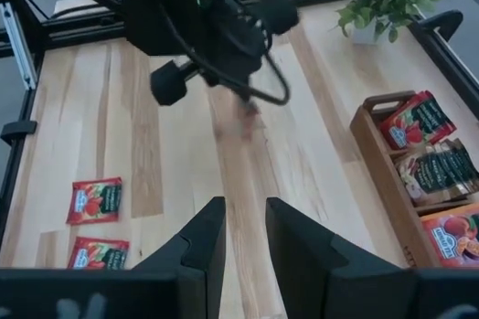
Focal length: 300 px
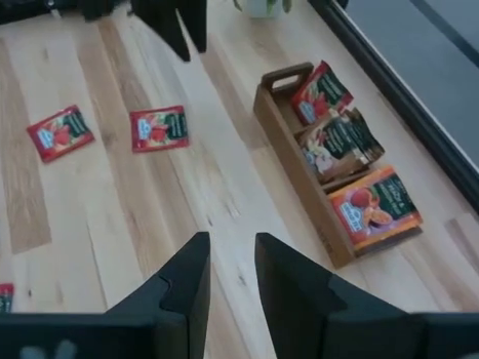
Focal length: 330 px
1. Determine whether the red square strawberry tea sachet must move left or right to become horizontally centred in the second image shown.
Right.
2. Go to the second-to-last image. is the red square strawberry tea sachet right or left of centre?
Right.
